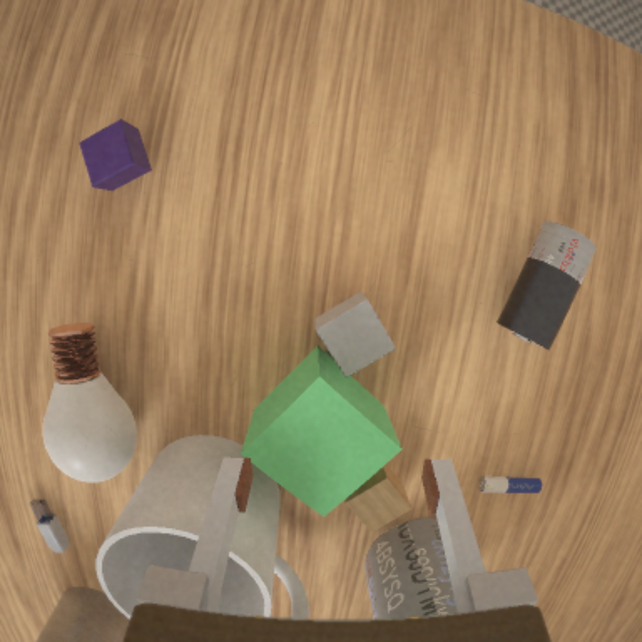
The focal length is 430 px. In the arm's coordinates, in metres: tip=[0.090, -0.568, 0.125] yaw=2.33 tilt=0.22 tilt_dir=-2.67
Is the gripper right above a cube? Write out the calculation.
Cube: at (320, 433)
Going straight down, the gripper lands at: (333, 432)
Error right in the image ≈ -0.006 m
Error up in the image ≈ 0.000 m
Image right, in the arm's axes = (cos(yaw), sin(yaw)) = (cos(2.33), sin(2.33)) = (-0.688, 0.725)
Image up, in the arm's axes = (-sin(yaw), cos(yaw)) = (-0.725, -0.688)
Move = error right · image right + error up · image up = -0.006 · (-0.688, 0.725) + 0.000 · (-0.725, -0.688) = (0.004, -0.004) m
New position = tip + move = (0.090, -0.568) + (0.004, -0.004) = (0.094, -0.572) m
Length of the move = √(0.004² + (-0.004)²) = 0.006 m
Lined up (within 0.02 m)? 0.006 < 0.02, so yes
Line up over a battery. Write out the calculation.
Battery: at (547, 285)
Going straight down, the gripper lands at: (333, 432)
Error right in the image ≈ 0.107 m
Error up in the image ≈ 0.063 m
Image right, in the arm's axes = (cos(yaw), sin(yaw)) = (cos(2.33), sin(2.33)) = (-0.688, 0.725)
Image up, in the arm's axes = (-sin(yaw), cos(yaw)) = (-0.725, -0.688)
Move = error right · image right + error up · image up = 0.107 · (-0.688, 0.725) + 0.063 · (-0.725, -0.688) = (-0.119, 0.034) m
New position = tip + move = (0.090, -0.568) + (-0.119, 0.034) = (-0.029, -0.534) m
Length of the move = √((-0.119)² + 0.034²) = 0.124 m
Lined up to begin with (within 0.02 m)? 0.124 ≥ 0.02, so no
